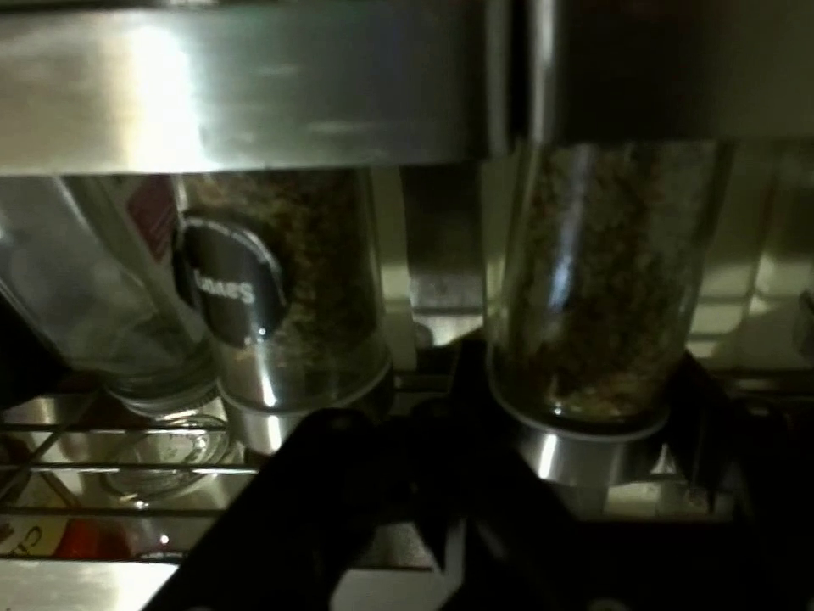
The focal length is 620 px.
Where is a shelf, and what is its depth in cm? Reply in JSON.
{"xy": [753, 77], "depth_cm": 9.0}
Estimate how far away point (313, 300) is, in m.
0.13
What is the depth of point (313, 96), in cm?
9.5
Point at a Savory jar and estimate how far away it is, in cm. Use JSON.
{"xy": [312, 297], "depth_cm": 13.0}
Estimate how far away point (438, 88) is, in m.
0.09
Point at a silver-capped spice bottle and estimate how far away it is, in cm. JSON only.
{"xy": [601, 297], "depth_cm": 11.9}
